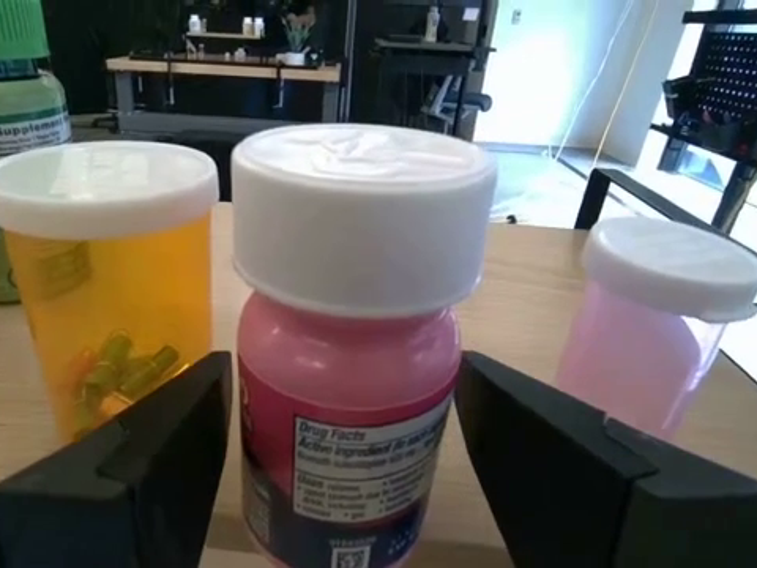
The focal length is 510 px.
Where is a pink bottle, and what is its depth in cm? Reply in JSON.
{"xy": [365, 198], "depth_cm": 6.1}
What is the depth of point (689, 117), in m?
1.81
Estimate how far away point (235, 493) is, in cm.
11.9
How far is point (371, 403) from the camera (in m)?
0.07
